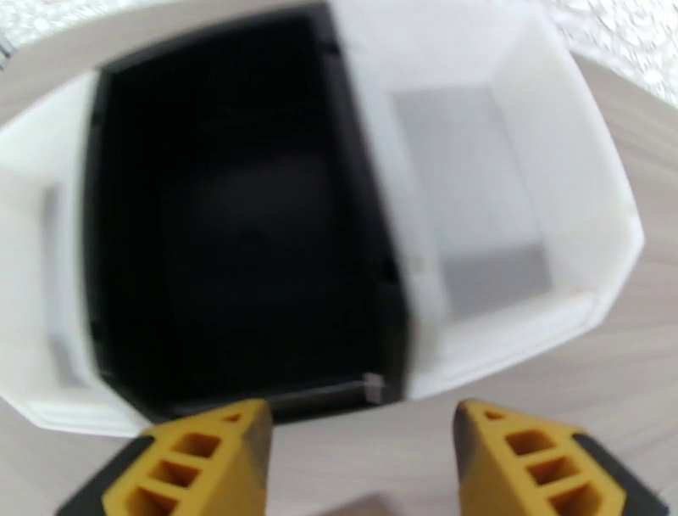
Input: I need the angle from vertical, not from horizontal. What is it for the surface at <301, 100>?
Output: 6 degrees.
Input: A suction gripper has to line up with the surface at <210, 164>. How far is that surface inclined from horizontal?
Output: 0 degrees.
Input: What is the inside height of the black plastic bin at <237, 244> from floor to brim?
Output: 3.0 inches.
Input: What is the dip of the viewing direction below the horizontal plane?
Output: 82 degrees.
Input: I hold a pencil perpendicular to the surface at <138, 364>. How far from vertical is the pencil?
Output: 88 degrees.
